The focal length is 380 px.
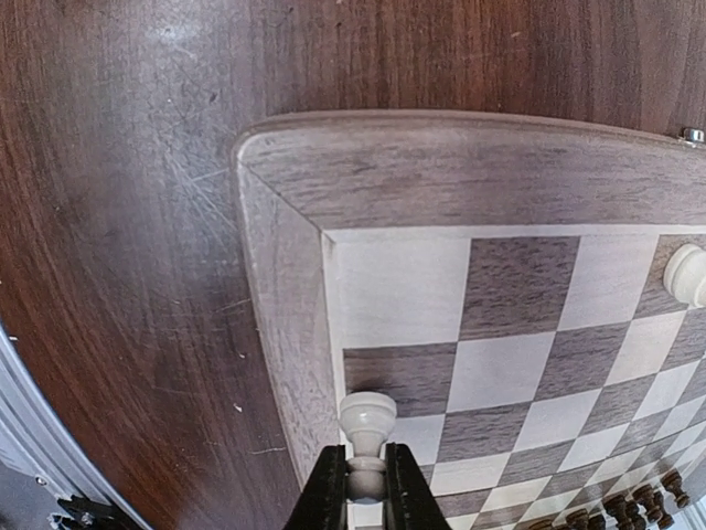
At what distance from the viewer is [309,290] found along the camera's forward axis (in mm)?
87

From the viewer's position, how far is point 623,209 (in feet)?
0.261

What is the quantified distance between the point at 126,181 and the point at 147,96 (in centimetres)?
2.7

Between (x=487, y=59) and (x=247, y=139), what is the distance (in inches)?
2.56

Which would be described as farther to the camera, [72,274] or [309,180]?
[72,274]

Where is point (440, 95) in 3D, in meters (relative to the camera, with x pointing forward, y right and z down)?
(0.090, 0.021, -0.044)

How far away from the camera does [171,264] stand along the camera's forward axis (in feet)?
0.359

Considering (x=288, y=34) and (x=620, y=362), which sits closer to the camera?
(x=288, y=34)

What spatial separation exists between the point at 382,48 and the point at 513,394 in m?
0.108

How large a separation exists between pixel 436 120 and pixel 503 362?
0.228 feet

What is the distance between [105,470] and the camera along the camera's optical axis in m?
0.173

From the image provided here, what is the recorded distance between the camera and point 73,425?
152mm

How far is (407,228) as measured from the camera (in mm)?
80

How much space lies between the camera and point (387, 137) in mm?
71

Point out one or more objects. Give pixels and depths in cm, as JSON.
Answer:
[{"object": "cream pawn", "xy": [367, 417], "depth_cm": 9.0}, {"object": "board", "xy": [441, 166], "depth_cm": 7.4}]

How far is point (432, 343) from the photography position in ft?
0.313

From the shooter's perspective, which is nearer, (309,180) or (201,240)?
(309,180)

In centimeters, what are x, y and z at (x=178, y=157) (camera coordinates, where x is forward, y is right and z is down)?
(9.4, -5.1, -2.9)
